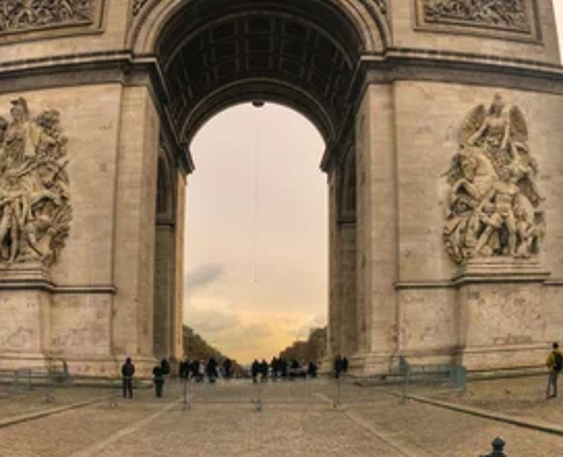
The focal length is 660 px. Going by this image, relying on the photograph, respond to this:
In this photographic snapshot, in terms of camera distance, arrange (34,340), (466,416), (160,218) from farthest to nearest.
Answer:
1. (160,218)
2. (34,340)
3. (466,416)

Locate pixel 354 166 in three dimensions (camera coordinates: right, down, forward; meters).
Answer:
(3.41, -2.98, 31.77)

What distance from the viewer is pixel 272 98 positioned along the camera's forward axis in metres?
40.8

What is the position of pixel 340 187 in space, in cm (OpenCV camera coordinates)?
(305, -224, 3562)

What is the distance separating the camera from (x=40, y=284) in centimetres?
2237

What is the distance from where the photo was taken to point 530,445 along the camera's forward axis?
9.65 m

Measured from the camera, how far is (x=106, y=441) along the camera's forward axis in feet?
34.9

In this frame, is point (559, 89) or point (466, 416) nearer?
point (466, 416)

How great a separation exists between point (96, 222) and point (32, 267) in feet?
9.40

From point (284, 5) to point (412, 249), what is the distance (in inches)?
507

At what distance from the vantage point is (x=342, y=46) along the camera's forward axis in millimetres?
29720

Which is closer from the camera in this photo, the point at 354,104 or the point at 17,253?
the point at 17,253

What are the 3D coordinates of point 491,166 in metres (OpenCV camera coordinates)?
(7.62, -2.30, 24.95)

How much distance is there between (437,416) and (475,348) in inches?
379

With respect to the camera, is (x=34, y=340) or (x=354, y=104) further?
(x=354, y=104)

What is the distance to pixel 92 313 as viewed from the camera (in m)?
23.2

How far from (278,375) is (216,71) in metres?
16.9

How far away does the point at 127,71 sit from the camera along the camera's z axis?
83.3ft

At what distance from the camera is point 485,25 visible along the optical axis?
89.4 feet

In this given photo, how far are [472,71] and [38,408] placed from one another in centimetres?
2011

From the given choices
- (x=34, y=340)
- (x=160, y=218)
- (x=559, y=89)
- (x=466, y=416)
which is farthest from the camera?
(x=160, y=218)

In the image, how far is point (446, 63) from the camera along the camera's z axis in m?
25.9

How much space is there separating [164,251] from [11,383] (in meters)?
15.0
